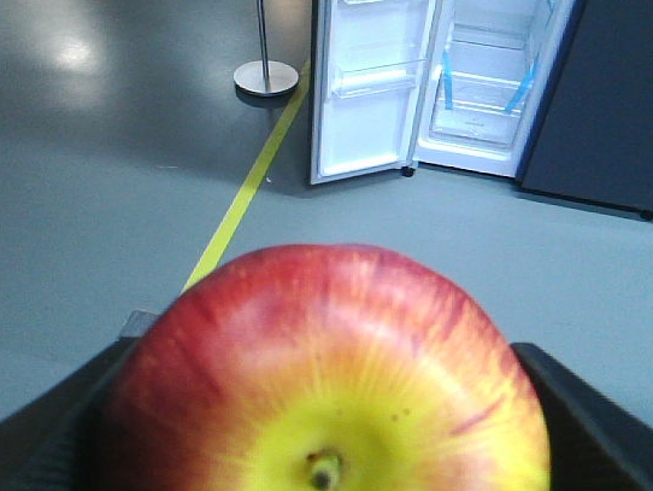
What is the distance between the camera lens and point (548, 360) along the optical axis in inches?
4.40

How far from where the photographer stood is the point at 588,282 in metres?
1.757

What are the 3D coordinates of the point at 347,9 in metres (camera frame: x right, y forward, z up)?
(0.055, 1.553, 0.620)

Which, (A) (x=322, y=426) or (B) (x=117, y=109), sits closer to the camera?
(A) (x=322, y=426)

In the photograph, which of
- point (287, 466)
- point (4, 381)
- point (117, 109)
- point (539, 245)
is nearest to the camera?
point (287, 466)

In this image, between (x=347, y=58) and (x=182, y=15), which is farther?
(x=182, y=15)

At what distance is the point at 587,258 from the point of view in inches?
71.96

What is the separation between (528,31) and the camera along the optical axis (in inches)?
84.19

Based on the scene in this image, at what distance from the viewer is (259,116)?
232.9 cm

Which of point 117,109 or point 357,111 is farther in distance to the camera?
point 117,109

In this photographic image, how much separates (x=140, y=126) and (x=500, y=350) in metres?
2.317

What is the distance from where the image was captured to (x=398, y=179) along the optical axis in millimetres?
2075

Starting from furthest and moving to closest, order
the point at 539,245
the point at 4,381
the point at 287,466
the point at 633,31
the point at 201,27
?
1. the point at 201,27
2. the point at 539,245
3. the point at 633,31
4. the point at 4,381
5. the point at 287,466

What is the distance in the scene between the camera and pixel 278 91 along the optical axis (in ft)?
7.933

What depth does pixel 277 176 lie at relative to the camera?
205.4 cm

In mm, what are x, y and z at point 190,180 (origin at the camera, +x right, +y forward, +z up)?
(-461, 2021, 221)

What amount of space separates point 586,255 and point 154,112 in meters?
1.637

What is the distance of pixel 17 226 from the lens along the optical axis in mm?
1828

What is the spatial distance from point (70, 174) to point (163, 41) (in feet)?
3.367

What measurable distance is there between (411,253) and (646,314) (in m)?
0.671

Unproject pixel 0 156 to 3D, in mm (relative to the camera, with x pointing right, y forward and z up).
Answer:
(-1129, 2080, 310)

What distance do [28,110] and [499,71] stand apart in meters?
1.774
